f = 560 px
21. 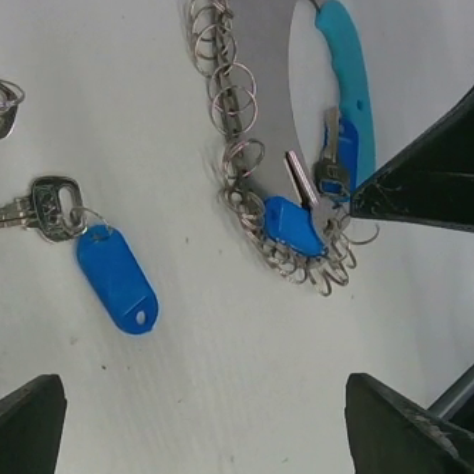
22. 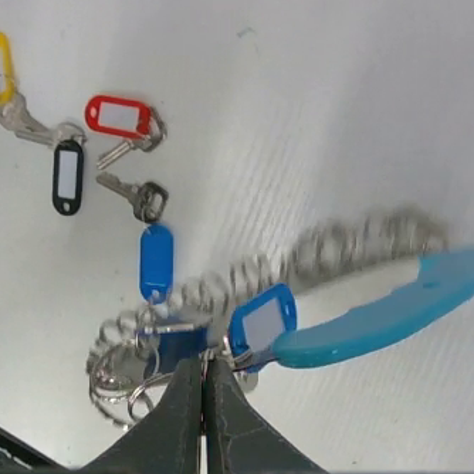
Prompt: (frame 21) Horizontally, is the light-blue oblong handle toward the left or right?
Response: right

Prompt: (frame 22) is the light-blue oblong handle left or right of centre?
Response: right

